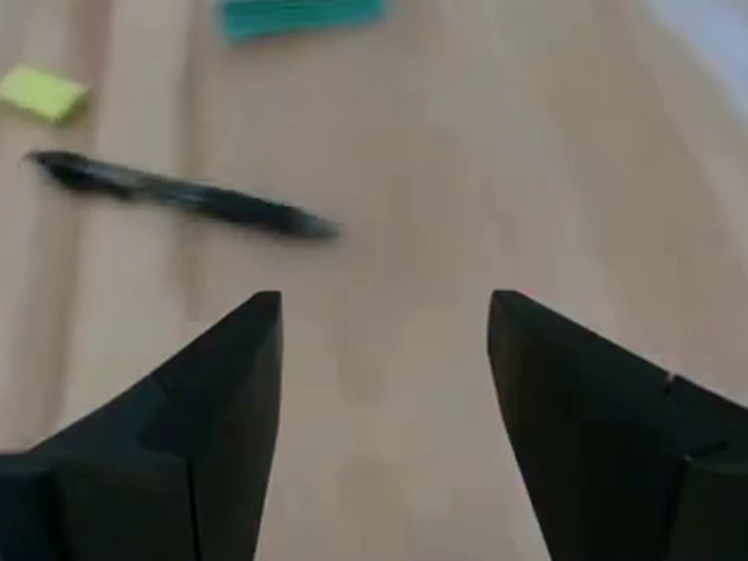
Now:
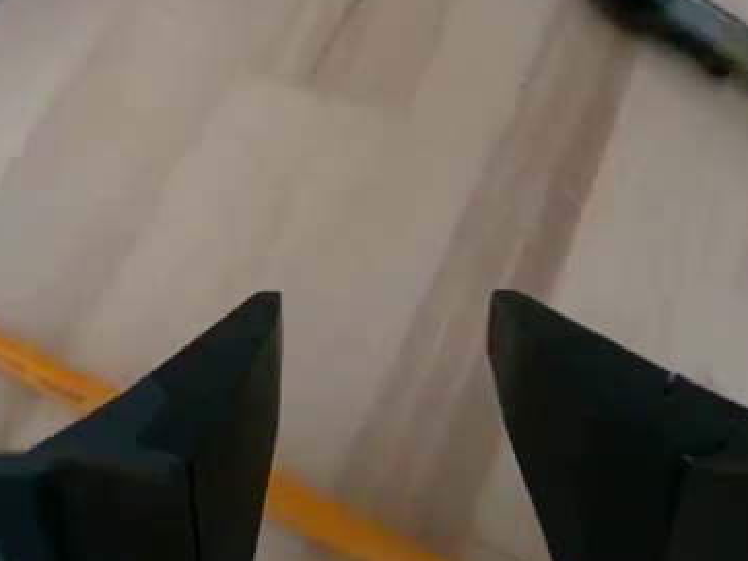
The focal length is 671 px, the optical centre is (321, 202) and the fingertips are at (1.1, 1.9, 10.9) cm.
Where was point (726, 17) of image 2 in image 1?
[119, 168]
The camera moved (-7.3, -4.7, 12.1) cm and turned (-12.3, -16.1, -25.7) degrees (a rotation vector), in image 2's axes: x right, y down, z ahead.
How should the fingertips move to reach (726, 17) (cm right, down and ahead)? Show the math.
Same point in image 1: (119, 168)
Lens distortion: small
Corrected for the turn = (119, 168) rotated by (12.3, 16.1, 25.7) degrees = (370, -17)
Parallax in x = 370 − 726 = -356 px
Pixels from centre = 370 − 321 = 49 px
Depth = (focal length × move right − pixels from centre × move ahead) / parallax = (671 × (-7.3) − 49 × 12.1) / (-356) = (-4898.3 − 592.9) / (-356) = -5491.2 / (-356) = 15.4 cm
Right of the camera = (x − centre x) × depth / focal length = (726 − 321) × 15.4 / 671 = 9.3 cm
Down from the camera = (y − centre y) × depth / focal length = (17 − 202) × 15.4 / 671 = -4.2 cm
Offset = (right, down, depth) − fingertips = (9.3, -4.2, 15.4) − (1.1, 1.9, 10.9) = (8.2, -6.1, 4.5) cm
Between the fingers? no
